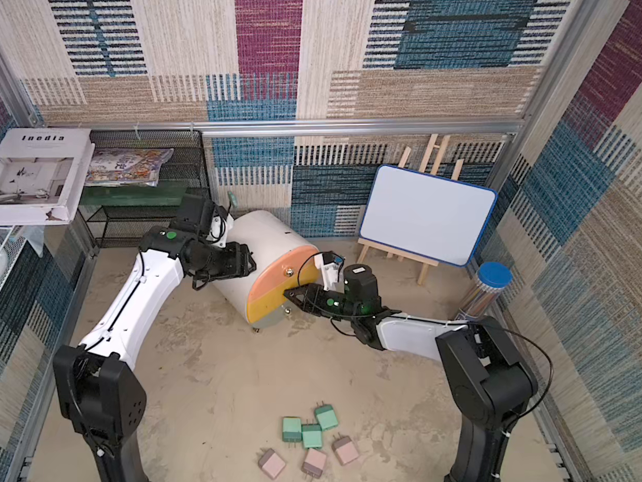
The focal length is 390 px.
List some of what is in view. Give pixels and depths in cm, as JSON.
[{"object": "green plug cube one", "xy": [324, 415], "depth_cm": 87.2}, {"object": "grey bottom drawer", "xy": [275, 316], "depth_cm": 93.4}, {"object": "white magazine book", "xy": [36, 176], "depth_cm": 76.4}, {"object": "green plug cube two", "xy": [291, 431], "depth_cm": 84.4}, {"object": "colourful snack bag", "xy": [106, 167], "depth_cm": 85.7}, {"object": "green plug cube three", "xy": [312, 433], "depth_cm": 84.6}]
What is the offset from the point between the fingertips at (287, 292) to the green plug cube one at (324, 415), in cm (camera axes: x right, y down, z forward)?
7.9, 27.0, -6.5
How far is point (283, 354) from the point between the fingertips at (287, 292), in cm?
16.6
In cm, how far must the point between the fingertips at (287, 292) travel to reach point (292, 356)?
17.2
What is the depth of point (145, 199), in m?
0.964
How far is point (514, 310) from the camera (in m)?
1.047
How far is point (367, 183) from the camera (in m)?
1.120
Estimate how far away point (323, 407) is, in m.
0.892
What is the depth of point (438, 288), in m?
1.100
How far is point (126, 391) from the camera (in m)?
0.483
